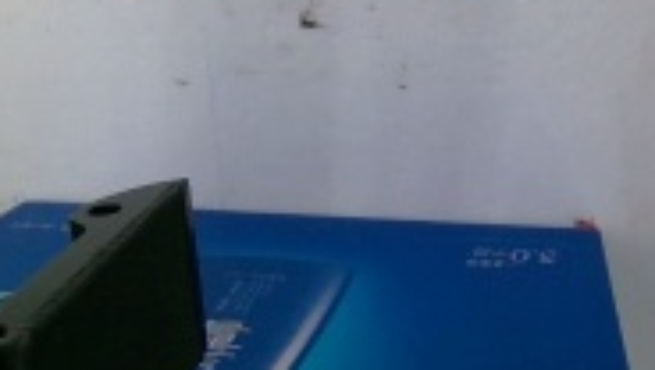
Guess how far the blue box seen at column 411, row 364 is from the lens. 22.3 cm.
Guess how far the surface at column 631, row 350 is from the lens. 32.1 cm.
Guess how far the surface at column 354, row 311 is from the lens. 25.4 cm.
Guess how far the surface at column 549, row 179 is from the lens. 30.2 cm.
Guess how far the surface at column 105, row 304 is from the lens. 8.3 cm.
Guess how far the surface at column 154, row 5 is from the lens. 31.4 cm.
